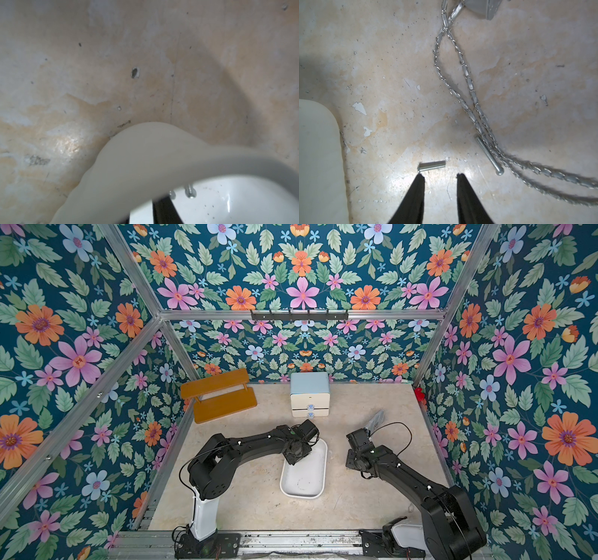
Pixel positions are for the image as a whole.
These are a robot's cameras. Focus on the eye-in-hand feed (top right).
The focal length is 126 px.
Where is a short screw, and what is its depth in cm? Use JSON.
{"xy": [432, 166], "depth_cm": 14.2}
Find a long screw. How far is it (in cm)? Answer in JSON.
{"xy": [488, 154], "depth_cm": 13.2}
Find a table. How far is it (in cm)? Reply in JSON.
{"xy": [368, 58], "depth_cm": 15.0}
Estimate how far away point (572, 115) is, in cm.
12.3
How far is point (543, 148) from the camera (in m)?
0.127
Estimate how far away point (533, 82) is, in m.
0.127
